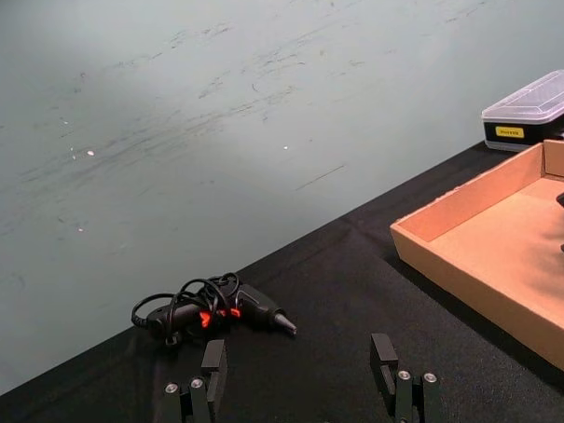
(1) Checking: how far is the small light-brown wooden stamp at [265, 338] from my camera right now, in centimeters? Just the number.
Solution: no small light-brown wooden stamp in view
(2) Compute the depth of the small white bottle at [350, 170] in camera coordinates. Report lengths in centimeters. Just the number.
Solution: no small white bottle in this image
